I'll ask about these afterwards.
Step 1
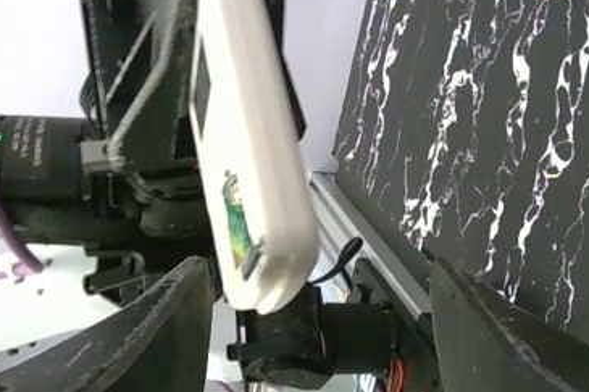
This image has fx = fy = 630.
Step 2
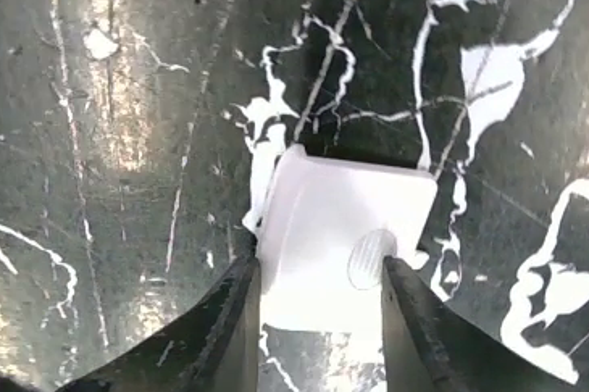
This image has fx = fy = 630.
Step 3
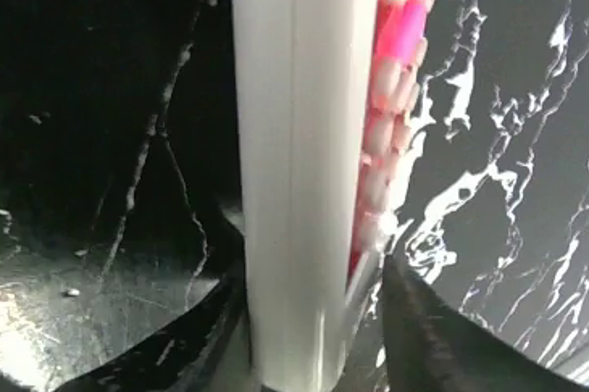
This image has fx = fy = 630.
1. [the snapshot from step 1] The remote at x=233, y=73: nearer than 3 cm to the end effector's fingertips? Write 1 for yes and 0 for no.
0
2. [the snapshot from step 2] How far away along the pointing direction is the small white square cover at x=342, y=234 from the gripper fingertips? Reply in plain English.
Moving straight along its axis, the tool tip reaches the level of the small white square cover at x=342, y=234 after 0.8 cm.
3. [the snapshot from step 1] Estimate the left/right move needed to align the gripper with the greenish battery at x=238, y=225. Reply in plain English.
I need to move sideways to line up with the greenish battery at x=238, y=225, and the move is 2.1 cm left.
